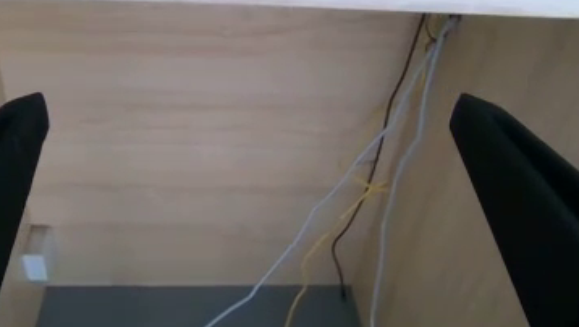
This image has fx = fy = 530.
- which is nearer, the spot at <104, 29> or the spot at <562, 178>
- The spot at <562, 178>.
- What distance is the spot at <167, 157> from the camera at?
- Approximately 0.928 m.
- Could you estimate how far the spot at <303, 271> is from the camera?
- Approximately 1.168 m.
- Say the depth of the spot at <311, 212>.
- Approximately 1.075 m.
- How far away does the spot at <34, 62> sit from the point where this was shot?
- Approximately 0.753 m.
- Tell me the distance between the camera and the spot at <243, 233>.
- Approximately 1.090 m.
- Measure how far the spot at <303, 271> and the spot at <311, 212> are from each other.
- Approximately 0.164 m.
